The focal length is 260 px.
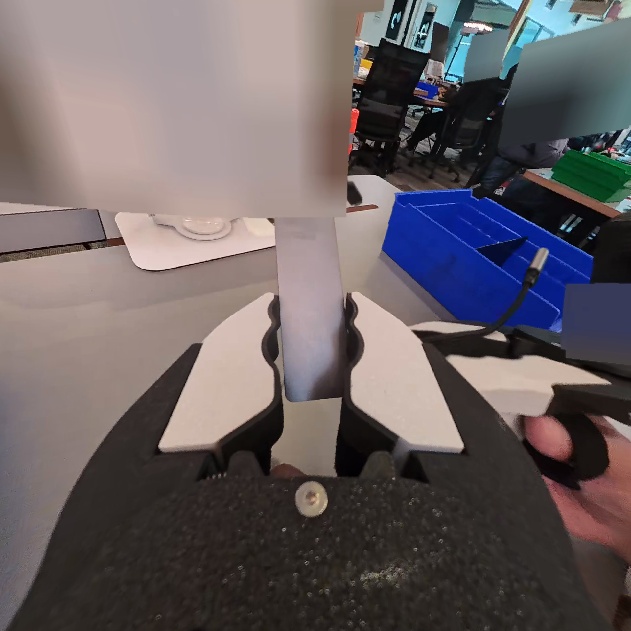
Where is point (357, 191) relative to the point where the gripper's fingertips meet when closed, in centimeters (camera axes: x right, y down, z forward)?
(10.8, -30.6, 53.1)

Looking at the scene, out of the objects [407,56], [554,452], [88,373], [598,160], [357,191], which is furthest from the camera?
[407,56]

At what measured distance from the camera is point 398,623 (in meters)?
0.036

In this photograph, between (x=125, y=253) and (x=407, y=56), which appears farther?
(x=407, y=56)

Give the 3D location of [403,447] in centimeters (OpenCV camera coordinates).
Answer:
(2.1, 3.1, 6.2)

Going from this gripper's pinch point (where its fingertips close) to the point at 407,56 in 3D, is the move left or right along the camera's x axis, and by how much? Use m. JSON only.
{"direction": "right", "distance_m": 0.727}

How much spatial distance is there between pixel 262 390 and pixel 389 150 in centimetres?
357.1

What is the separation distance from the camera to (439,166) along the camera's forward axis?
12.239 feet

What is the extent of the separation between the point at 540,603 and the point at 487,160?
2404 mm

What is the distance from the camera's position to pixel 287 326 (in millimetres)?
126

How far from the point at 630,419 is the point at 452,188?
3.807 metres

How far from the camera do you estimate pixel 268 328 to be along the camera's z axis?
0.100m

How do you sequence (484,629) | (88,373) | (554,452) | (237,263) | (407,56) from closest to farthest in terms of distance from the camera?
(484,629)
(554,452)
(88,373)
(237,263)
(407,56)

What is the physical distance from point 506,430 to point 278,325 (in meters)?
0.091

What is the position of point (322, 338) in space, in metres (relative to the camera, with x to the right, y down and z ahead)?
(0.003, 0.011, 0.125)

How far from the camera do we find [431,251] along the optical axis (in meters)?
0.401

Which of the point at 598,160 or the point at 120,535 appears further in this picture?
the point at 598,160

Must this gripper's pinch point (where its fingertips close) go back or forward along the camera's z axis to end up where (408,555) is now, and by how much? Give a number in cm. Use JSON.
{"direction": "back", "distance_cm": 10.1}

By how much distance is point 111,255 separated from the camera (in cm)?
35.6

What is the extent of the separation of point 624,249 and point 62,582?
0.252m

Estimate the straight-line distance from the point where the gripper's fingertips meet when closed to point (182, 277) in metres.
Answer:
0.278

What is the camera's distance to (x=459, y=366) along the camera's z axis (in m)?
0.121

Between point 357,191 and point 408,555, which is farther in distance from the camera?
point 357,191

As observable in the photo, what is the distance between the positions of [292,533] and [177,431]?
37 millimetres

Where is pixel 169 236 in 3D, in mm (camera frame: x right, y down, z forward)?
(-222, -120, 402)

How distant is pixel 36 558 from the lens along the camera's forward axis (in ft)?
0.543

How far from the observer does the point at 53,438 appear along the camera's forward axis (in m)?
0.209
